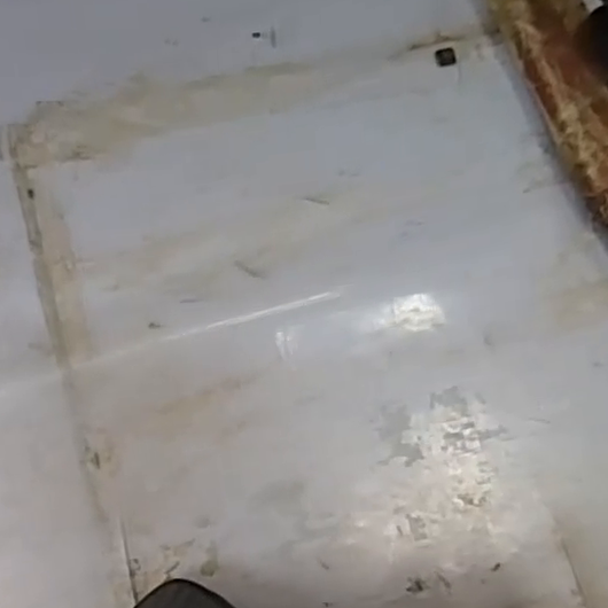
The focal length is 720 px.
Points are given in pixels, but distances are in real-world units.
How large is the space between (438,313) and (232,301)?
0.089 m

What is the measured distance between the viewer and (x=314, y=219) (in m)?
0.322

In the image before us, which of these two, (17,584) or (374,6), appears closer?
(17,584)

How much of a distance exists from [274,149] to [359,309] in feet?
0.267

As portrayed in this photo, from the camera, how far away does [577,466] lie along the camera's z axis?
0.994 ft

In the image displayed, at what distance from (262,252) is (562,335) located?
0.136 meters

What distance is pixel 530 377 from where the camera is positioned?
0.312 m

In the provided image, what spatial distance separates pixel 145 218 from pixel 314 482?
0.442 feet

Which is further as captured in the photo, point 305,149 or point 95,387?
point 305,149

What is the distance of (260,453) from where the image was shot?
11.59 inches

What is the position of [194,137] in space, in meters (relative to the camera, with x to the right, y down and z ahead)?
(-0.049, -0.072, 0.329)

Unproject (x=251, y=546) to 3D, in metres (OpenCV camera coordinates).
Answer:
(-0.022, 0.100, 0.285)

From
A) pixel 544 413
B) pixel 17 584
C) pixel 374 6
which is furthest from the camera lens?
pixel 374 6

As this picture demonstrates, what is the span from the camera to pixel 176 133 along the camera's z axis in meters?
0.328

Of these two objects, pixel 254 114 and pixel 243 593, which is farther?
pixel 254 114

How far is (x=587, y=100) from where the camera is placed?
33.1 cm

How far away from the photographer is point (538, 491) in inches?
11.76

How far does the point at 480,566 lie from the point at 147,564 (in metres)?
0.137

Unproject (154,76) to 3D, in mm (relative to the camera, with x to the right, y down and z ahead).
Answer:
(-67, -100, 335)

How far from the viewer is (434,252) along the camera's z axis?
320 mm

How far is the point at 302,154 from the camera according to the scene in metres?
0.330

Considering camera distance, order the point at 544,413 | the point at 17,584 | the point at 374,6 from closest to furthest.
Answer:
1. the point at 17,584
2. the point at 544,413
3. the point at 374,6

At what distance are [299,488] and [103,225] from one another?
141 millimetres
